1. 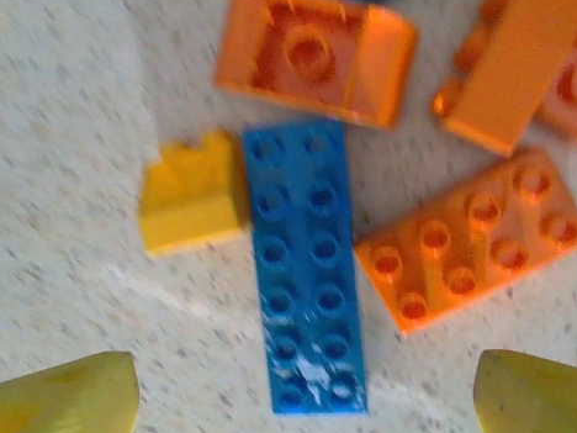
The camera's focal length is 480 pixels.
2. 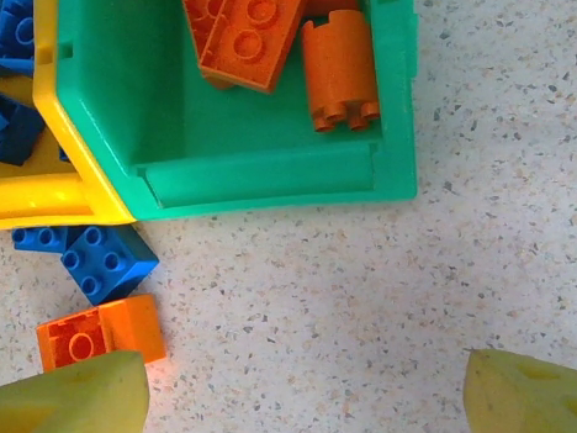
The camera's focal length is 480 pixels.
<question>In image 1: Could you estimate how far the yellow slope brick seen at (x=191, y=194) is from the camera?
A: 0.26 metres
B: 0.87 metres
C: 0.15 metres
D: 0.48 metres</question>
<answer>C: 0.15 metres</answer>
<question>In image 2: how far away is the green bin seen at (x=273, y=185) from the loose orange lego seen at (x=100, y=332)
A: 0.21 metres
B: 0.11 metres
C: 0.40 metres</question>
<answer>B: 0.11 metres</answer>
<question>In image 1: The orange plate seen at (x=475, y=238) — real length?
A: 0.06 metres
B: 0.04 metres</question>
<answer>A: 0.06 metres</answer>
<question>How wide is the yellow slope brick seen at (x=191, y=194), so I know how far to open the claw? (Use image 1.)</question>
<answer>0.03 metres</answer>
